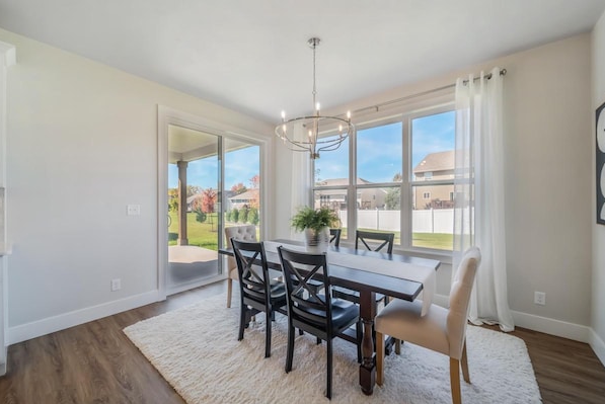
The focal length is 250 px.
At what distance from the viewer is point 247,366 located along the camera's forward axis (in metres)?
1.93

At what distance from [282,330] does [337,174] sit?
8.00 ft

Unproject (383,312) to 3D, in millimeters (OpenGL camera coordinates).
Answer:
(580, -789, -1795)

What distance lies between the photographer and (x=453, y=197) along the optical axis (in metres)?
2.87

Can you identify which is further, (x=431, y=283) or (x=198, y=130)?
(x=198, y=130)

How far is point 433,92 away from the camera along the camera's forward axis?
2.96 meters

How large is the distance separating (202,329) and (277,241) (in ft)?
4.07

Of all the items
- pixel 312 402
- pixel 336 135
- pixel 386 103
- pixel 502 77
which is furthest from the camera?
pixel 336 135

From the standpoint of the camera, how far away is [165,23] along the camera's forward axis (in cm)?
208

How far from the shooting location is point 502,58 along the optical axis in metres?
2.56

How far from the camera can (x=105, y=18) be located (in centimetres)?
203

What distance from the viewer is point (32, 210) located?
2.32m

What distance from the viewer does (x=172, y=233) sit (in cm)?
342

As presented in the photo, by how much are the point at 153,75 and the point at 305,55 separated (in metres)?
1.83

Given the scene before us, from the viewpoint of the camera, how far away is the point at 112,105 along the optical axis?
2794mm

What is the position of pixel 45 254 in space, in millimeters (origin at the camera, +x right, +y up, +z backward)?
(-2425, -497, -2389)

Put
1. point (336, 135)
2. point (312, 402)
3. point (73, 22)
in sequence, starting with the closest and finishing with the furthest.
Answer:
point (312, 402), point (73, 22), point (336, 135)

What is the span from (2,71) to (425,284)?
138 inches

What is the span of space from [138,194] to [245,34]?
217 cm

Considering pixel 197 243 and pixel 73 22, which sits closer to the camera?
pixel 73 22

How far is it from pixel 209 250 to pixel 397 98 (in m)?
3.46

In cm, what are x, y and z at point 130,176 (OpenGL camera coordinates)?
(-200, 29, -294)

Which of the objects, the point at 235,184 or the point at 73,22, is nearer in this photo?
the point at 73,22
